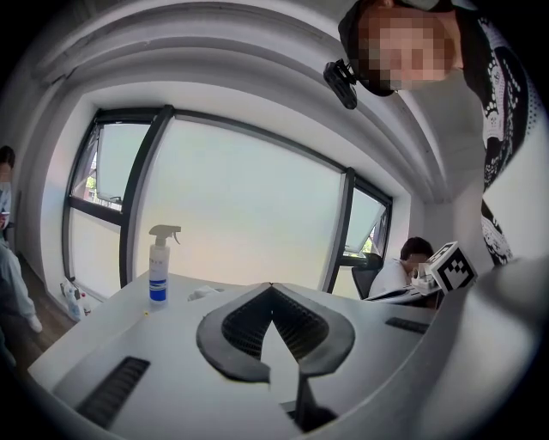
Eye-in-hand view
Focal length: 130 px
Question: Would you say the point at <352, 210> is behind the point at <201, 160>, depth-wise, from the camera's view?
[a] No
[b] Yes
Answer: [b] Yes

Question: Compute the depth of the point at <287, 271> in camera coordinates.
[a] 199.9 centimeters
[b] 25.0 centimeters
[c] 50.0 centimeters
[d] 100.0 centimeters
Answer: [d] 100.0 centimeters

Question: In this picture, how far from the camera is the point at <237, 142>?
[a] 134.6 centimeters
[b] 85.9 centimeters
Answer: [b] 85.9 centimeters

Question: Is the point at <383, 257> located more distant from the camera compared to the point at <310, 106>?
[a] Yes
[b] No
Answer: [a] Yes

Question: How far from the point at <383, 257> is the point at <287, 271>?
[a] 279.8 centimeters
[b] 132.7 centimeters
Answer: [b] 132.7 centimeters

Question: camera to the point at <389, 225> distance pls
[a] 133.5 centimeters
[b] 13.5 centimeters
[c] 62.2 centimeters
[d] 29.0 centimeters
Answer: [a] 133.5 centimeters

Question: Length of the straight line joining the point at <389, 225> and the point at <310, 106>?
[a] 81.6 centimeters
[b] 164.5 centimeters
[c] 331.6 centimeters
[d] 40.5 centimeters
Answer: [b] 164.5 centimeters

